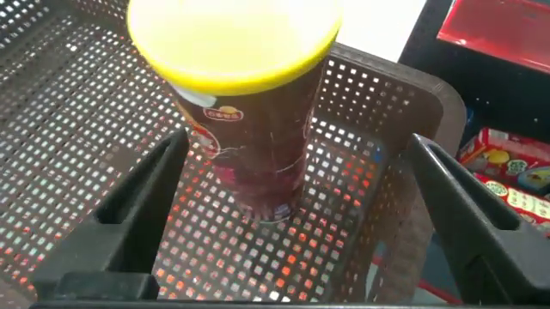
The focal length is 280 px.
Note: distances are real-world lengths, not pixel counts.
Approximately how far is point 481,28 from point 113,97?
37.7cm

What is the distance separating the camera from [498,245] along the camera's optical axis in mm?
72

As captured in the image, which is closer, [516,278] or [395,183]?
[516,278]

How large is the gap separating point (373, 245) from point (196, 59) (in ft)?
0.660

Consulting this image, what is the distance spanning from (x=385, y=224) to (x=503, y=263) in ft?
0.501

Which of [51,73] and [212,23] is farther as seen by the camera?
[51,73]

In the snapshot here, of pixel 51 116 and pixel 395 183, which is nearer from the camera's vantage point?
pixel 395 183

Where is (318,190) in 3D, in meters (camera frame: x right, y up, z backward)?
(0.040, -0.034, -0.281)

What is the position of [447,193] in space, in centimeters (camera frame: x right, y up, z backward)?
(5.7, -1.3, -9.5)

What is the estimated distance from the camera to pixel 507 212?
3.19 inches

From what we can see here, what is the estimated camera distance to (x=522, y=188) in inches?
21.10

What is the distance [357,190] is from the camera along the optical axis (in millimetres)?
278

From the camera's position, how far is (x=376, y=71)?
9.32 inches

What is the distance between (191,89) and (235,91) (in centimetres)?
1.4

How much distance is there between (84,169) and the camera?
305mm

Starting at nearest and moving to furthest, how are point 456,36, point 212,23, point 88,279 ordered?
1. point 88,279
2. point 212,23
3. point 456,36

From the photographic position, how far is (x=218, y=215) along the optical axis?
28.2 cm

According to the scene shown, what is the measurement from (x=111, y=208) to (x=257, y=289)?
20.3 cm

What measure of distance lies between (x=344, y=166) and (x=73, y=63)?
0.352 m

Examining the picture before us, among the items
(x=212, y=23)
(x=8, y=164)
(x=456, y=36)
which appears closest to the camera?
(x=212, y=23)

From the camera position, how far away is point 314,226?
270 mm

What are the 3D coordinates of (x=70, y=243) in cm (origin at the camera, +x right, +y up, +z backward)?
(-5.3, -2.2, -7.0)

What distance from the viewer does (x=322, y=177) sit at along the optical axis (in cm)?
28.5
